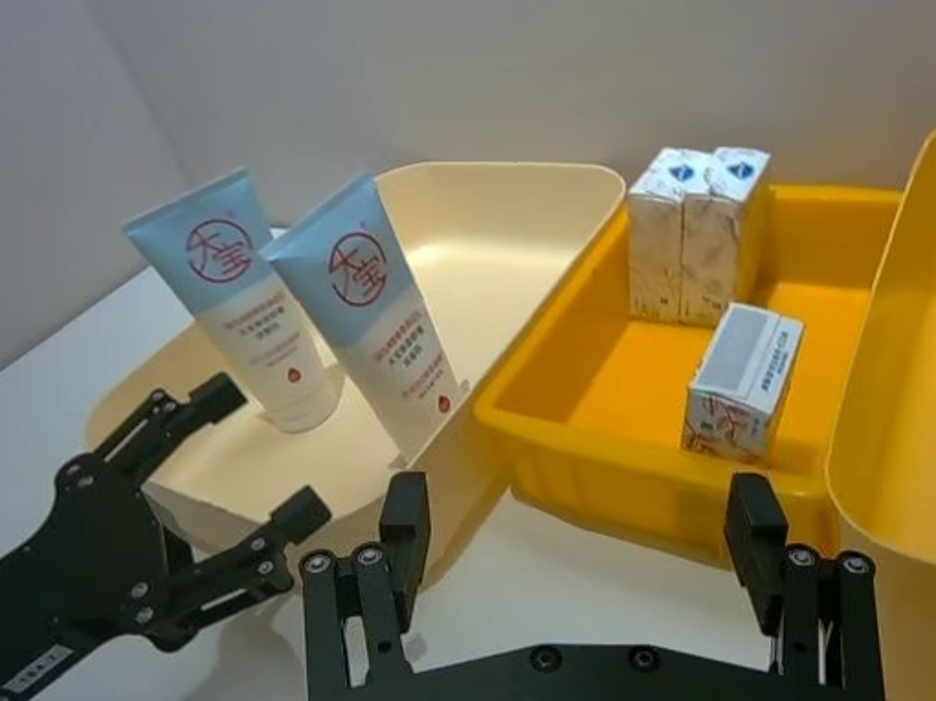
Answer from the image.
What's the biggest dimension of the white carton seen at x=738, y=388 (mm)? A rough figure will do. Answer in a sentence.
The longest visible dimension of the white carton seen at x=738, y=388 is 68 millimeters.

